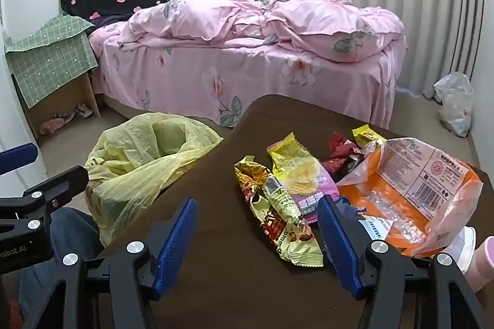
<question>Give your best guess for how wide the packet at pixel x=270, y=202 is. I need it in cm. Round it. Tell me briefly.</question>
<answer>Close to 4 centimetres.</answer>
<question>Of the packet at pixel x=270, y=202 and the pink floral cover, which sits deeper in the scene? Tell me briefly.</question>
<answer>The pink floral cover is the farther one.</answer>
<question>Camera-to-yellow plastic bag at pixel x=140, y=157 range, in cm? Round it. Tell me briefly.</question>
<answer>It's roughly 39 centimetres from the lens.</answer>
